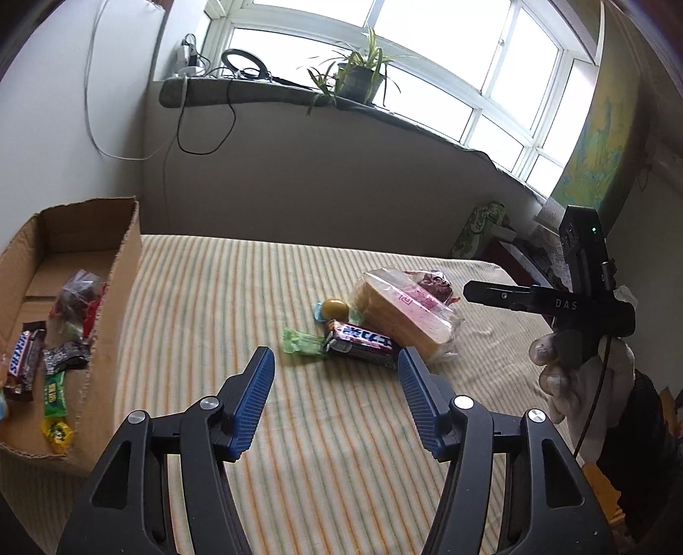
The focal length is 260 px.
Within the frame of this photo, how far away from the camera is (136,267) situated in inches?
8.69

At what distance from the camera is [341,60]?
506mm

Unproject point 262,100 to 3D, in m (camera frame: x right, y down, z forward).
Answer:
(-0.172, -0.428, 0.488)

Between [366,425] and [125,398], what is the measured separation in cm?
18.6

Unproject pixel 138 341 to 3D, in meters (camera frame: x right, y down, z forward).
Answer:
(-0.164, 0.048, 0.169)

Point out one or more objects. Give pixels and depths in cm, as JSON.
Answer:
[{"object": "bagged bread loaf", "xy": [406, 314], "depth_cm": 23.3}, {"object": "round yellow sweet", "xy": [334, 306], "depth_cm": 25.0}, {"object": "green candy", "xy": [301, 342], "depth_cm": 21.7}, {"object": "dark chocolate bar", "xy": [361, 340], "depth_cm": 22.0}, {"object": "potted plant", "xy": [359, 77], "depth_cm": 51.3}, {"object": "cardboard box", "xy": [124, 273], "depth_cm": 17.0}]

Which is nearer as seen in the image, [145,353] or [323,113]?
[145,353]

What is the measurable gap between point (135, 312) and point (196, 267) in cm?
8.5

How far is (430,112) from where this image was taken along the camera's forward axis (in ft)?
4.188

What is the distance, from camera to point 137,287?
0.673ft

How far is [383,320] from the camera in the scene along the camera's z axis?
24.4 cm

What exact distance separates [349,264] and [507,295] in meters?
0.203

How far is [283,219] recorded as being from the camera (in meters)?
0.713

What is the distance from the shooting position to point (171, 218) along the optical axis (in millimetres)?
608

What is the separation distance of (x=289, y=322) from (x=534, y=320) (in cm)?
42.8

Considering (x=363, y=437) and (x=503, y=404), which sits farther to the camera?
(x=503, y=404)

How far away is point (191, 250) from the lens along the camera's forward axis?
0.266m

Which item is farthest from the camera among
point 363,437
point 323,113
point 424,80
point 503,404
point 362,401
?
point 424,80
